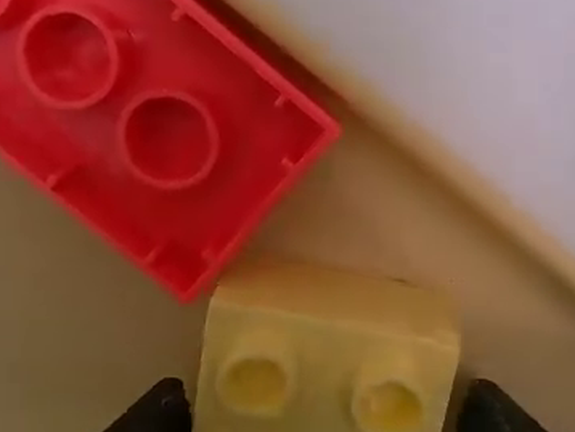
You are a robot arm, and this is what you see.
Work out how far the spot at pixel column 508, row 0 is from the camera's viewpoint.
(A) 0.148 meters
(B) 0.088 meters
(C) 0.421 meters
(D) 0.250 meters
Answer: B
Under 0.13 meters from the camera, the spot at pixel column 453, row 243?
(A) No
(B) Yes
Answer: B
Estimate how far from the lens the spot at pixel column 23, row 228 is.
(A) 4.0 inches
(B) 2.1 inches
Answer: A
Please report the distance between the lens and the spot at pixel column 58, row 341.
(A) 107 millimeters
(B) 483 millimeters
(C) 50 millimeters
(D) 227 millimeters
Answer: A
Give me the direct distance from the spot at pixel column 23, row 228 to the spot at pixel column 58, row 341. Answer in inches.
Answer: 0.8 inches.
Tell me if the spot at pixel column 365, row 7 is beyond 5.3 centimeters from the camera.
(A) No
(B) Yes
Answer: B
